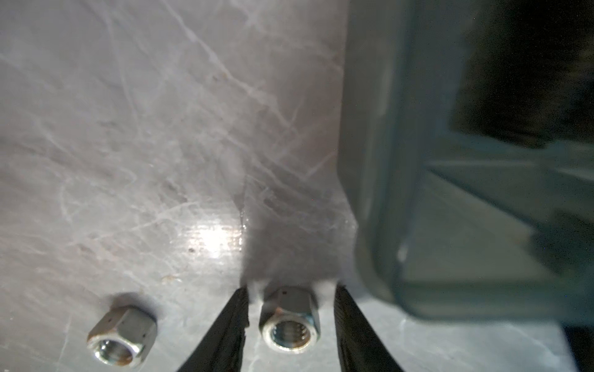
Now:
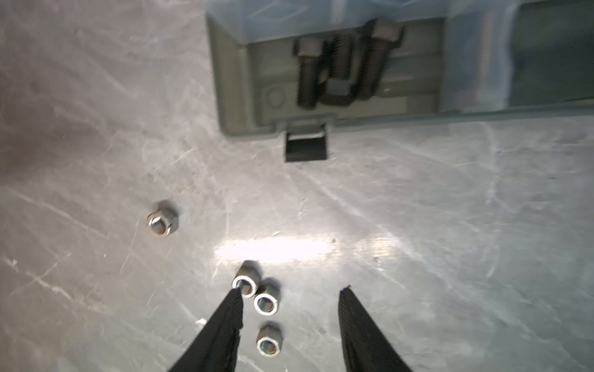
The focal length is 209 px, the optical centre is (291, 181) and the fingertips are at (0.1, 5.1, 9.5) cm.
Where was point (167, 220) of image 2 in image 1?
[135, 345]
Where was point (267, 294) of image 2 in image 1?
out of view
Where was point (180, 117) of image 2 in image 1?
[155, 130]
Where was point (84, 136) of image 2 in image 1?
out of view
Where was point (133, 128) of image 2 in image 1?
[28, 146]
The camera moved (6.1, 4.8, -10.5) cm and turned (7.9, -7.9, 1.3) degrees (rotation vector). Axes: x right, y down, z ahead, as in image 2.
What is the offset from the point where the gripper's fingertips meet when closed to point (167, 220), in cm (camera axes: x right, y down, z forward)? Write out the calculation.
In image 1: (135, 345)
Lens distortion: small
With the camera's turn undone = (135, 345) rotated by (-7.9, 7.9, -1.3) degrees = (164, 382)
Parallax in y = 382 - 220 = 162 px
Pixels from centre = 382 - 181 = 201 px
Depth = (focal length * move down - pixels from centre * move ahead) / parallax = (209 * 4.8 - 201 * (-10.5)) / 162 = (1003.2 - (-2110.5)) / 162 = 3113.7 / 162 = 19.2 cm
Right of the camera: about -11.4 cm
Down from the camera: about 3.3 cm
Offset = (right, down, depth) - fingertips = (-11.4, 3.3, 19.2) - (0.1, 5.1, 9.5) = (-11.5, -1.8, 9.7) cm
Is that point where the fingertips would close? no
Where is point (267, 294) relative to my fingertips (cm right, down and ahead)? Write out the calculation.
In image 1: out of view, so can't triangulate
Depth by eye: about 19.7 cm
Right of the camera: about -2.2 cm
Down from the camera: about 9.9 cm
Offset = (right, down, depth) - fingertips = (-2.2, 9.9, 19.7) - (0.1, 5.1, 9.5) = (-2.3, 4.8, 10.2) cm
Is that point where the fingertips would close? no
